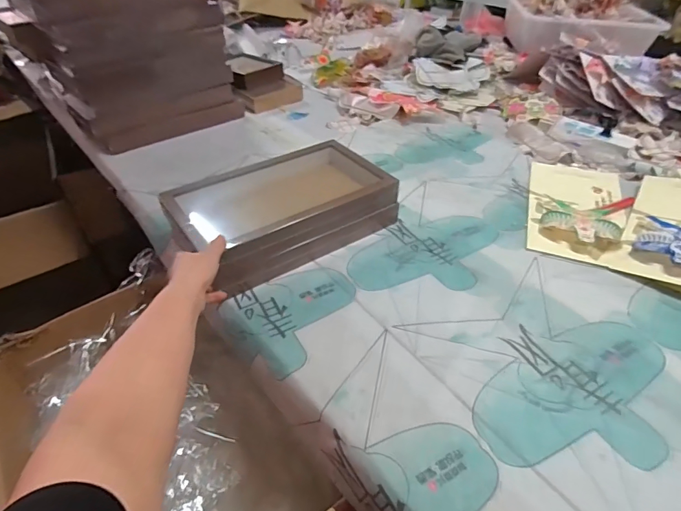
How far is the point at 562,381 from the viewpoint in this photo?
0.492m

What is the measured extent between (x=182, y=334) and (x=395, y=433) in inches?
10.04

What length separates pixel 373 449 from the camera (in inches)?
17.19

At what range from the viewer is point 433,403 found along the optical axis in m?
0.476

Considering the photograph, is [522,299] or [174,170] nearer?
[522,299]

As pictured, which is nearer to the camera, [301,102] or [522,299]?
[522,299]

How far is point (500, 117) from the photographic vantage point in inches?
43.46

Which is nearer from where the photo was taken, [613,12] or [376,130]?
[376,130]

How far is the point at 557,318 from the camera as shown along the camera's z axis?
567 millimetres

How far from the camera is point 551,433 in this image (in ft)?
1.451

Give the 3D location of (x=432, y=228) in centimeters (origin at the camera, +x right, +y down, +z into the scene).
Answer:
(16.9, -5.1, 73.6)

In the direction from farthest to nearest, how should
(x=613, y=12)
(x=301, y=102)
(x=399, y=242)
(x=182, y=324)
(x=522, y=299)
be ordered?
1. (x=613, y=12)
2. (x=301, y=102)
3. (x=399, y=242)
4. (x=522, y=299)
5. (x=182, y=324)

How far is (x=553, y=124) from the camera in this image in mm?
1018

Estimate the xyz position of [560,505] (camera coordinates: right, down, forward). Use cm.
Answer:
(21.6, 24.5, 39.1)

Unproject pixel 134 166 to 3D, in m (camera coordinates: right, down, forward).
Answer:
(-0.445, -0.192, 0.882)

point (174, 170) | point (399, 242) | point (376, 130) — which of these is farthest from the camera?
point (376, 130)

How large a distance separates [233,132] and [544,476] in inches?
39.11

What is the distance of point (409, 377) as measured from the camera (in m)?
0.503

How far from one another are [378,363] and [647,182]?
2.360 ft

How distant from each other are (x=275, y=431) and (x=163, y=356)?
34.2 cm

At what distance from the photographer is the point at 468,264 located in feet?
2.156

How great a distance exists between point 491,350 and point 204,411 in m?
0.445

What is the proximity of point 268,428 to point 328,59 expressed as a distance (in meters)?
1.167
